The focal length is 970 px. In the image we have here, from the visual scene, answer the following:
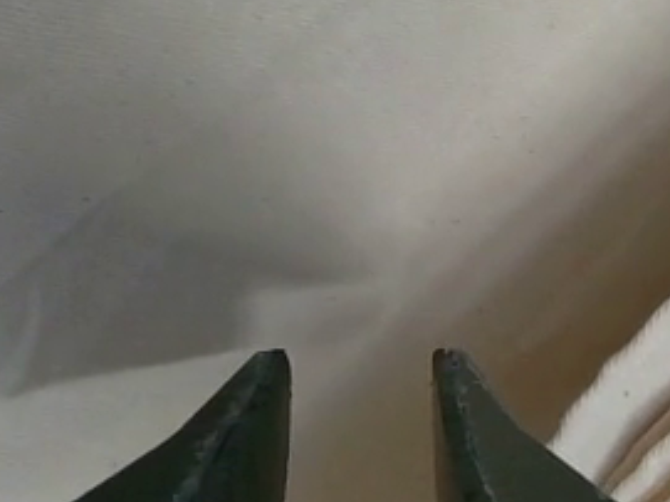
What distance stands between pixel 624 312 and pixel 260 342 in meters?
0.086

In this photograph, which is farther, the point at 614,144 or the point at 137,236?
the point at 614,144

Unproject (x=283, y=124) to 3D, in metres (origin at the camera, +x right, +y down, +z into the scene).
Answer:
(-0.007, -0.018, 0.138)

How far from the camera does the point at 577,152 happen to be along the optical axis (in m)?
0.167

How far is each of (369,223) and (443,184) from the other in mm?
14

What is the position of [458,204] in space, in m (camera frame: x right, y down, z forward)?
(0.021, -0.008, 0.164)

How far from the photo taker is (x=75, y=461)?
168 millimetres

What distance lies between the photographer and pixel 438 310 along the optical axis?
18.1 centimetres

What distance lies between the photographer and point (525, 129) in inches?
6.23

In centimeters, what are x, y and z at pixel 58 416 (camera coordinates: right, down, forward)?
(-4.4, 2.6, 15.9)

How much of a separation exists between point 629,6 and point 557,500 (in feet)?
0.299

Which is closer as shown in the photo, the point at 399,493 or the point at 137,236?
the point at 137,236

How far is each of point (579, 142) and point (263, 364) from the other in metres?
0.069

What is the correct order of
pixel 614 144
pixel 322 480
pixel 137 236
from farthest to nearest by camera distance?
1. pixel 322 480
2. pixel 614 144
3. pixel 137 236

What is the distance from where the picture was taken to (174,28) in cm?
12.0

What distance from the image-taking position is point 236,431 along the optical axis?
0.356ft

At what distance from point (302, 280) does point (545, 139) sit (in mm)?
47

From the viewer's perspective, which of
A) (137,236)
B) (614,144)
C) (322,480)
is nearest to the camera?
(137,236)

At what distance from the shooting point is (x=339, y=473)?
0.669ft

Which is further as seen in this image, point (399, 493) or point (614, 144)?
point (399, 493)

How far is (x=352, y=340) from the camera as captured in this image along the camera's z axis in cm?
17.7

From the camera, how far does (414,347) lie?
0.610 ft

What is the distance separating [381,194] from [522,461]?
0.217ft
